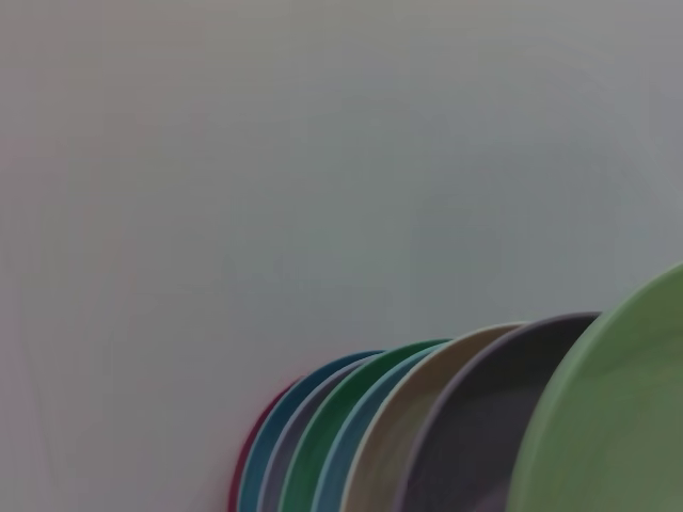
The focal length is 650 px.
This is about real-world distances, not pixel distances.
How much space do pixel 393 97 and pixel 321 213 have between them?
0.341 ft

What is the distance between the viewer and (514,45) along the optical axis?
1.654 feet

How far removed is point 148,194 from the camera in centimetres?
44.0

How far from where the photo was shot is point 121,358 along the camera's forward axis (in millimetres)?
427

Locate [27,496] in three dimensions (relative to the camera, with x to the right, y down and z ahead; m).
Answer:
(-0.189, 0.147, 0.404)

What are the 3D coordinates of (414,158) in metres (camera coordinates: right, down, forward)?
(0.060, -0.075, 0.484)

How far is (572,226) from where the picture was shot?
492 millimetres

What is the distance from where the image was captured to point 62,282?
42.2 centimetres

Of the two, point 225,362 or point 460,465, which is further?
point 225,362

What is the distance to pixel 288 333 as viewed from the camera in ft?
1.483

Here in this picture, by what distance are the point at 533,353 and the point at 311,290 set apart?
228mm

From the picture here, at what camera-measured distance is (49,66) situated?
1.395 feet

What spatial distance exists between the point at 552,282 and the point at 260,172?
8.99 inches

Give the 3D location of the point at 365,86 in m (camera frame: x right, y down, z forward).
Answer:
(0.023, -0.128, 0.483)

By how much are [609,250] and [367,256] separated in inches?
7.23

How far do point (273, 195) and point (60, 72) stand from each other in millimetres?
159

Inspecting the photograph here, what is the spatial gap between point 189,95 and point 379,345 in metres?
0.219

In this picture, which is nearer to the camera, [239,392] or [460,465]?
[460,465]

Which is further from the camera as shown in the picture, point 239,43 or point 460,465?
point 239,43

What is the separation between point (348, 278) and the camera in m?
0.467

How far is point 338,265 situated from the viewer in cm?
46.8
